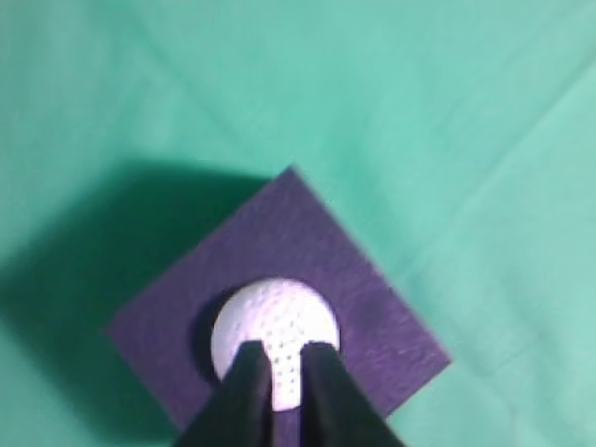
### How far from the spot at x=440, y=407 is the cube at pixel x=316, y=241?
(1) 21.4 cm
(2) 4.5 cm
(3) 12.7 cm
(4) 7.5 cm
3

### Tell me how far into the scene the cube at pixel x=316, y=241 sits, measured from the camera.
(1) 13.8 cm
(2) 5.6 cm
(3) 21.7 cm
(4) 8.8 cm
3

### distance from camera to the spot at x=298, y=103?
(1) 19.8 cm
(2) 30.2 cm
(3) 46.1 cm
2

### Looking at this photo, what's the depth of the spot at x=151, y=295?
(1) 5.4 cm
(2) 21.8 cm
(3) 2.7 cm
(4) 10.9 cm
2

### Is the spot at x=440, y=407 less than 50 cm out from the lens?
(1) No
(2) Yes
2

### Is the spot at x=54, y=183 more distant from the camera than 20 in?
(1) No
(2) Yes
1

